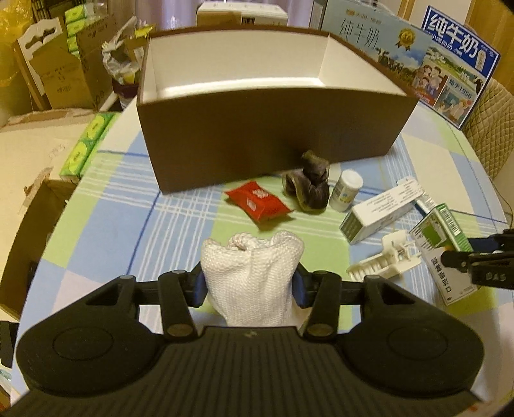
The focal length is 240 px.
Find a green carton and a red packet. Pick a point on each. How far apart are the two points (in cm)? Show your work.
Green carton: at (70, 171), depth ≈ 45.9 cm
Red packet: at (259, 203), depth ≈ 21.9 cm
Gap in the image plane ≈ 45.8 cm
Depth gap = 45.9 − 21.9 = 24.0 cm
Distance = √(gap in the image plane² + depth gap²) = √(45.8² + 24.0²) = 51.7 cm
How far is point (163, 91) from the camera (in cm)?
35.7
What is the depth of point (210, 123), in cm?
18.8
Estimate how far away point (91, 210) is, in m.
0.223
